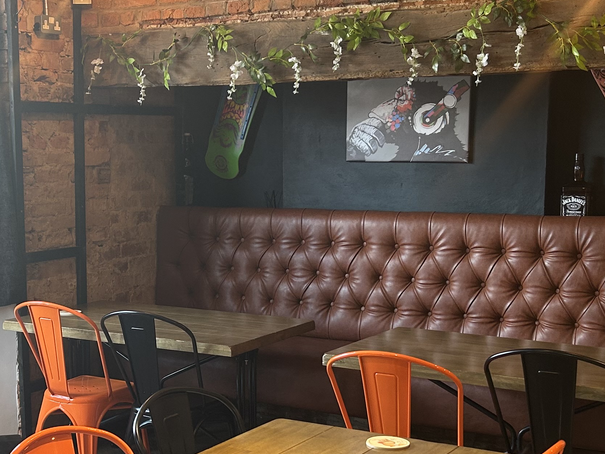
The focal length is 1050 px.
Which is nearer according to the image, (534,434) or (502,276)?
(534,434)

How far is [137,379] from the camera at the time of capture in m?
4.27

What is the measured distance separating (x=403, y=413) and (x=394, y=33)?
5.76 ft

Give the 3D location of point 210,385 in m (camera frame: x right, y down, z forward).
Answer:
(-0.46, 0.80, 5.21)

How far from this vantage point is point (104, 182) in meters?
5.51

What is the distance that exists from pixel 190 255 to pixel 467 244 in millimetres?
1547

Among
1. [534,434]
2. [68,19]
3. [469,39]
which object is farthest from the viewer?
[68,19]

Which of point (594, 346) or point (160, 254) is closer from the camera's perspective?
point (594, 346)

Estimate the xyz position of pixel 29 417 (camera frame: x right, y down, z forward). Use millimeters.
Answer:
(-1362, 953, 5106)

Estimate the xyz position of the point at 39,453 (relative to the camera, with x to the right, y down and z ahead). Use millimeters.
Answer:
(-618, 533, 2396)

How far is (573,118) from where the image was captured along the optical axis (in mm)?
5130

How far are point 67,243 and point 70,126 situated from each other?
0.60 m

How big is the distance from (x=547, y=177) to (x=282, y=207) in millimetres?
1468

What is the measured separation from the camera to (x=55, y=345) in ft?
14.7

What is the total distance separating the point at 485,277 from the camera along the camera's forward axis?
502cm

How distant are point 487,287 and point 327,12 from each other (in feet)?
4.85

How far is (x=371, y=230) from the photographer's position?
5.33 meters

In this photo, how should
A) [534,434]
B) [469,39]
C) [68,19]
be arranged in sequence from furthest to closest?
[68,19] > [469,39] > [534,434]

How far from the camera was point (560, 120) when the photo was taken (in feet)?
16.9

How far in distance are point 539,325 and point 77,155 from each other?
241 centimetres

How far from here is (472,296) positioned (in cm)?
505

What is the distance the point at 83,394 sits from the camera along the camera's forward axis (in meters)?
4.51
